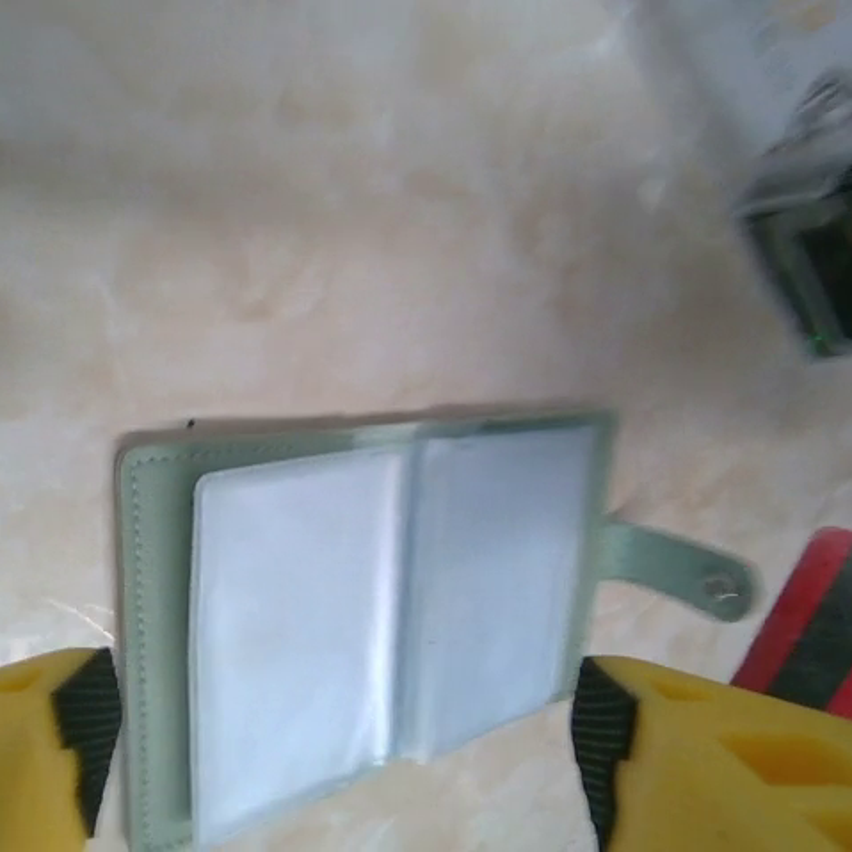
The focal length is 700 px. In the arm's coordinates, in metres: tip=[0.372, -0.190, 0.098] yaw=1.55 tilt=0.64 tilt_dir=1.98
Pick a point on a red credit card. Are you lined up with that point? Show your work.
Red credit card: at (836, 648)
Spot straight below the gripper: (161, 531)
Error right in the image ≈ 0.095 m
Error up in the image ≈ -0.013 m
Image right, in the arm's axes = (cos(yaw), sin(yaw)) = (cos(1.55), sin(1.55)) = (0.021, 1.000)
Image up, in the arm's axes = (-sin(yaw), cos(yaw)) = (-1.000, 0.021)
Move = error right × image right + error up × image up = 0.095 × (0.021, 1.000) + (-0.013) × (-1.000, 0.021) = (0.015, 0.095) m
Goal = tip + move = (0.372, -0.190) + (0.015, 0.095) = (0.387, -0.095) m
Length of the move = √(0.015² + 0.095²) = 0.096 m
Lined up (within 0.02 m)? 0.096 ≥ 0.02, so no
